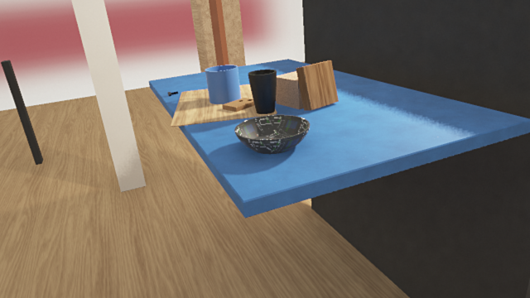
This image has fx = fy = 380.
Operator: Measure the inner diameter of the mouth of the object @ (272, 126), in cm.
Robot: 13 cm
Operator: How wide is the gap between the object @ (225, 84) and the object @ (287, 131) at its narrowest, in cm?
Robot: 27 cm
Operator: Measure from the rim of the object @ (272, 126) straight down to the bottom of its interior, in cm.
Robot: 3 cm
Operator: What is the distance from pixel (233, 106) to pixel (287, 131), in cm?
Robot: 24 cm
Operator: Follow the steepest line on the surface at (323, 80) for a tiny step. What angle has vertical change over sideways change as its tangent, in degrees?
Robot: 77 degrees
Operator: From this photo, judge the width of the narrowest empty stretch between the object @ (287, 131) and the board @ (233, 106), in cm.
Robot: 18 cm
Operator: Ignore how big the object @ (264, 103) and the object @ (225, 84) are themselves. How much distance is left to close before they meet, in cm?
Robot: 11 cm
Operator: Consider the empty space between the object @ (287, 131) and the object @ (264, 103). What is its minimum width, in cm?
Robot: 12 cm
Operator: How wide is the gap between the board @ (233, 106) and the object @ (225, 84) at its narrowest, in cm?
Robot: 2 cm
